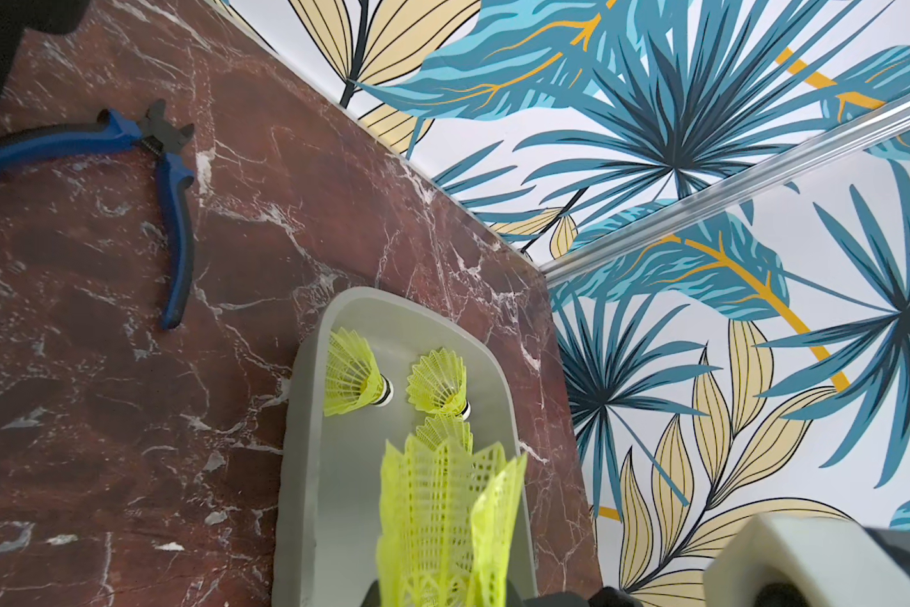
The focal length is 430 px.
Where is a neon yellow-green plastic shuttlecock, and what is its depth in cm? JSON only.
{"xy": [438, 374], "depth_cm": 43.6}
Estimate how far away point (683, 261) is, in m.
0.759
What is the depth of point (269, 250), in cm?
35.0
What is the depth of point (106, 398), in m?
0.237
